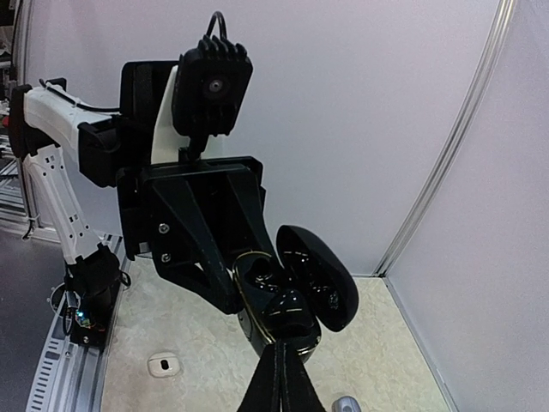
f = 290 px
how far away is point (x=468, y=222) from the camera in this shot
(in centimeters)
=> 60.1 cm
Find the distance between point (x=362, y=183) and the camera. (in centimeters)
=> 70.0 cm
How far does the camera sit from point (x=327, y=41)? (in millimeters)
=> 502 mm
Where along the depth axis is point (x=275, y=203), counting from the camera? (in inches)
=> 27.2 in
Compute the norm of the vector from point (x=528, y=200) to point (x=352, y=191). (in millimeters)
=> 425 mm
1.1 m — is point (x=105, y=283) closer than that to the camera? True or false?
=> true
